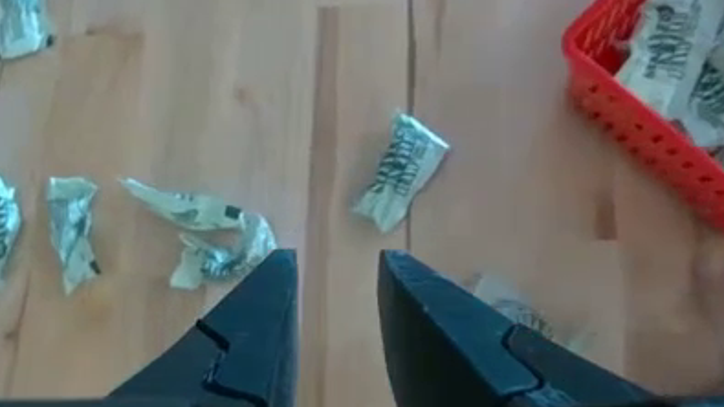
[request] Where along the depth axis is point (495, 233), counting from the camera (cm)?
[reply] Approx. 26.4 centimeters.
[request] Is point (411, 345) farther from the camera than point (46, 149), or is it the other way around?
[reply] Point (46, 149).
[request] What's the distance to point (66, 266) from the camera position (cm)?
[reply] Approx. 25.8 centimeters.
